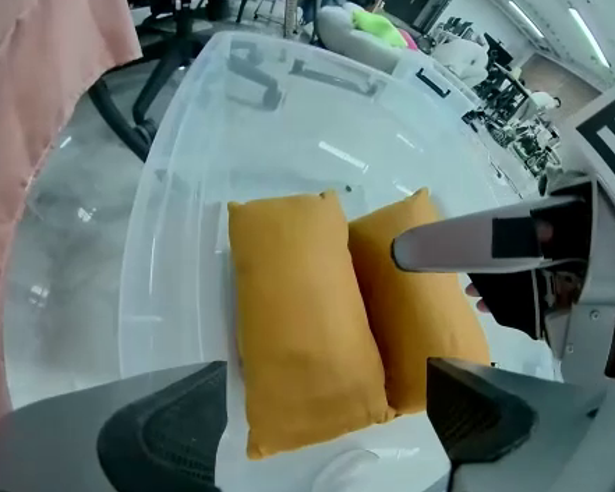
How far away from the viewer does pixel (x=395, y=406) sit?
approx. 0.244 meters
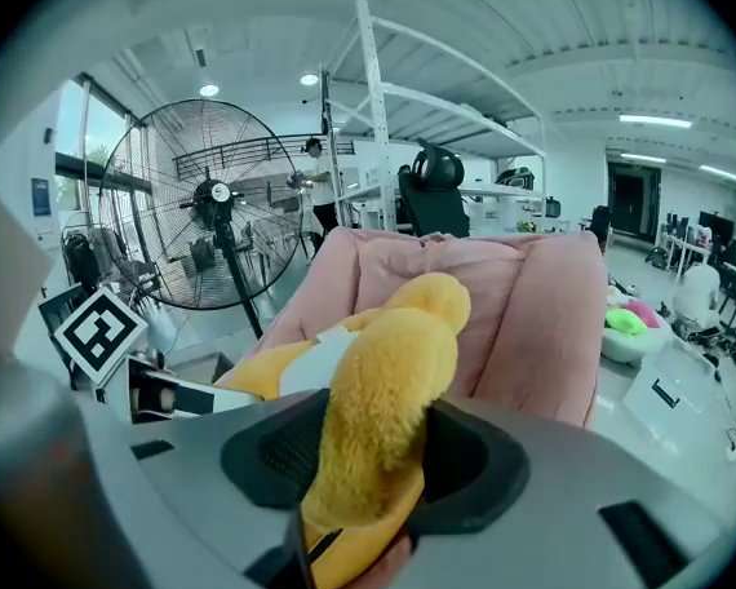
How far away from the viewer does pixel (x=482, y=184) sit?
approx. 0.976 meters
